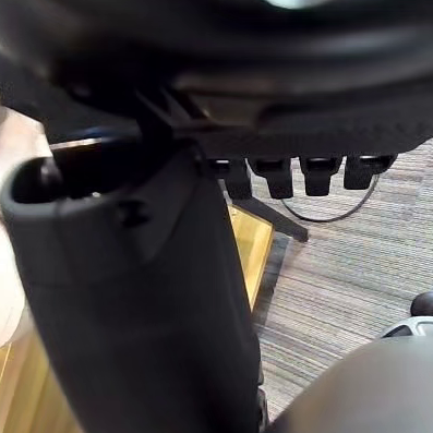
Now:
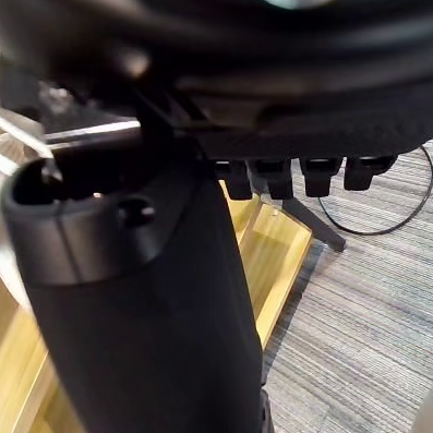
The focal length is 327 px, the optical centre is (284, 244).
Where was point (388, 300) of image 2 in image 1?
[356, 281]
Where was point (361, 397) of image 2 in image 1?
hidden
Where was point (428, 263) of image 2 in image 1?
[387, 240]
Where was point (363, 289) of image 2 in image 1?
[331, 274]
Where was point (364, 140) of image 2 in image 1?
on the gripper
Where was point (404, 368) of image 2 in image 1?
hidden
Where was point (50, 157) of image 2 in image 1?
on the gripper
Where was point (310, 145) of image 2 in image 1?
on the gripper
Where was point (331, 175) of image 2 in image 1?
on the gripper
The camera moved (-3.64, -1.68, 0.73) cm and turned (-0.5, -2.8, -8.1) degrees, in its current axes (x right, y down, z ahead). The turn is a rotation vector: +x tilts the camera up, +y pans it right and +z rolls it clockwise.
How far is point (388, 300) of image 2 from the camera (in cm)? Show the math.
In image 1: (356, 281)
Lens distortion: small
Corrected for the turn = (356, 281) rotated by (0.5, 2.8, 8.1) degrees = (367, 290)
Disparity in x = 367 - 388 = -21 px
Pixels from centre = 367 - 284 = 83 px
Depth = (focal length · move right - pixels from centre · move ahead) / disparity = (327 · (-3.64) - 83 · 0.73) / (-21) = (-1190.28 - 60.59) / (-21) = -1250.87 / (-21) = 59.6 cm
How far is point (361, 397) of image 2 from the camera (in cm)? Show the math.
In image 1: hidden, so can't triangulate
Depth ≈ 56.9 cm
